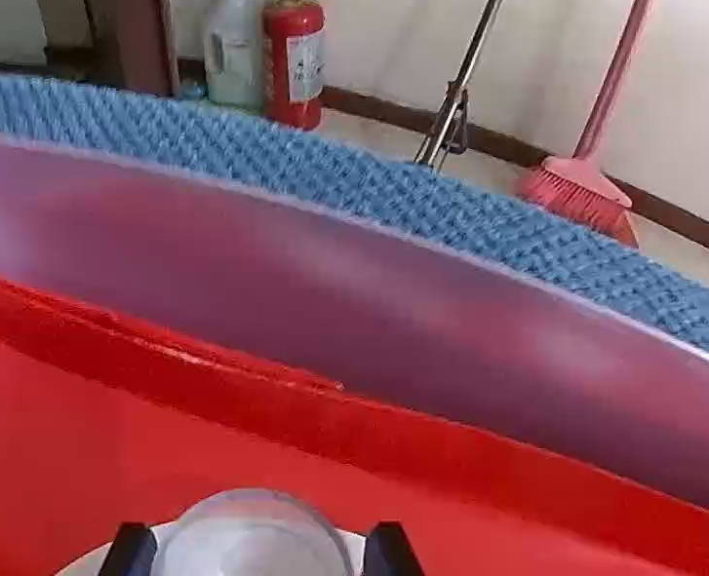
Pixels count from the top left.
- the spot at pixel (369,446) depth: 136 mm
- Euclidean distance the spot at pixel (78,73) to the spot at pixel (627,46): 1334 mm
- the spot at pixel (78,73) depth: 1447 mm
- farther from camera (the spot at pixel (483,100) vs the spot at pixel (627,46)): The spot at pixel (483,100)
